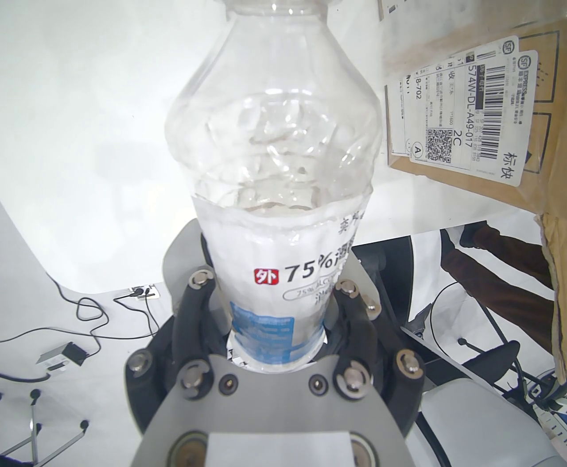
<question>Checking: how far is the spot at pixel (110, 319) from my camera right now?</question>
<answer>104 cm or so.</answer>
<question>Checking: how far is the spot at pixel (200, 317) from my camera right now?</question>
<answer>8 cm or so.</answer>
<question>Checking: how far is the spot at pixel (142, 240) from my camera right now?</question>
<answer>26 cm or so.</answer>
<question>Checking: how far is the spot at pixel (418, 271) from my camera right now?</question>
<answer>74 cm or so.</answer>
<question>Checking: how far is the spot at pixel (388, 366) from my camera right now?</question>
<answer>7 cm or so.</answer>
